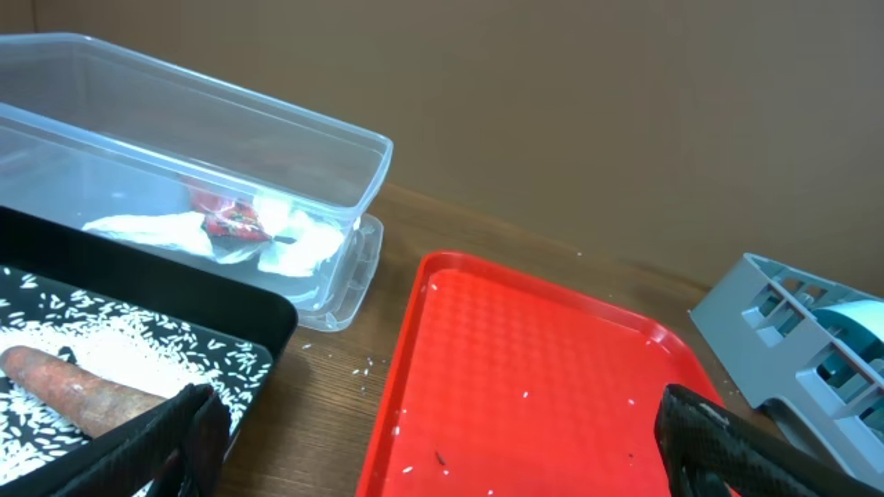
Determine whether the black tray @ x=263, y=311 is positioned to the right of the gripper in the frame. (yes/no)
no
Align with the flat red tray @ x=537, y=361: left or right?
right
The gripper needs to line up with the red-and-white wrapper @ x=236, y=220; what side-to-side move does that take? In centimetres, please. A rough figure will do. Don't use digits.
left: fourteen centimetres
